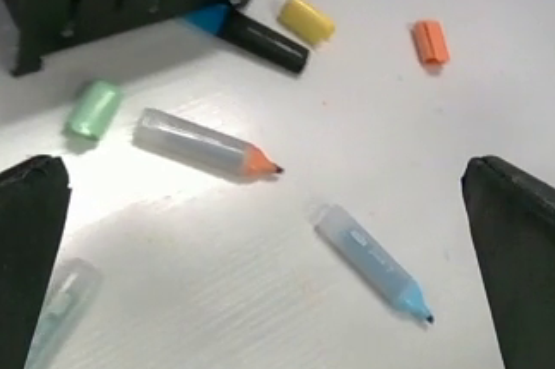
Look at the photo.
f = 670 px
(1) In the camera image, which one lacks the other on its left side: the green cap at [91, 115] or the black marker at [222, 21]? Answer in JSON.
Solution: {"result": "the green cap"}
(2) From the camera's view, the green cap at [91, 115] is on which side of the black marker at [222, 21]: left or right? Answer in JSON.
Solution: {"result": "left"}
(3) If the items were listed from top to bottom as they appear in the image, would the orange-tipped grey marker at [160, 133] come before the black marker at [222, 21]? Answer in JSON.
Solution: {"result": "no"}
